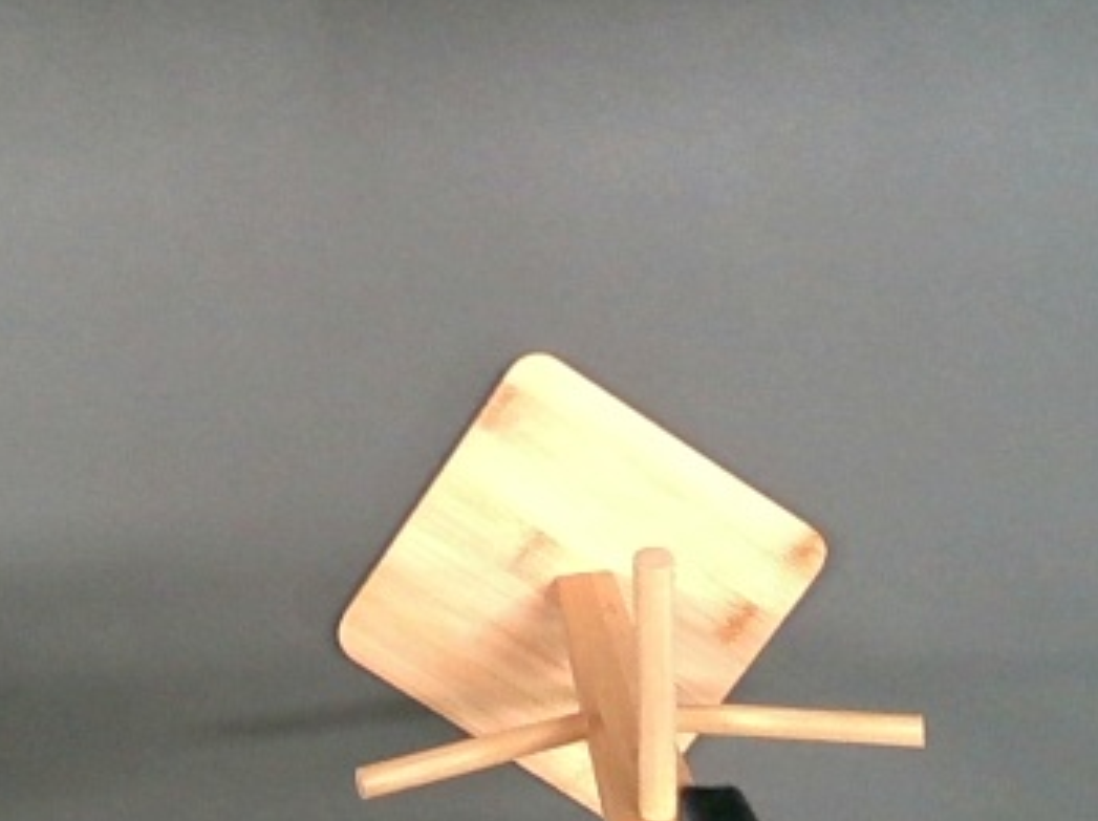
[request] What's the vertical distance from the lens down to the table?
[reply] 53.4 cm
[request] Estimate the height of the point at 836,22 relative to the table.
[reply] 0.0 cm
